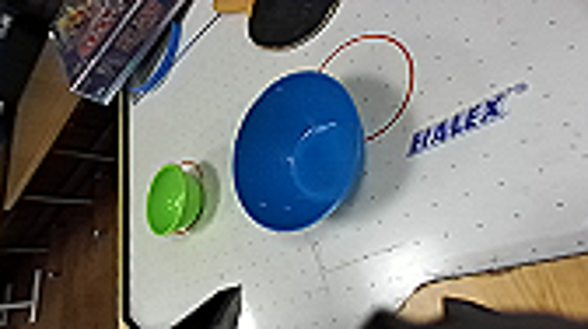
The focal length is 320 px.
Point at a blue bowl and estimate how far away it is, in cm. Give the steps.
Location: (295, 152)
Edges: (236, 150), (362, 150)
Span in pixels = 362 − 236 = 126 px
Real span ≈ 13.9 cm
Depth = focal length × real span ÷ span in pixels = 320 × 13.9 ÷ 126 = 35.3 cm
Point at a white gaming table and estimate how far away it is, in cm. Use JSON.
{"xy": [495, 197], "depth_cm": 23.9}
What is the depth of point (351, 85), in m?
0.345
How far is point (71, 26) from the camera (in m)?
0.698
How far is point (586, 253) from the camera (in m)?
0.196
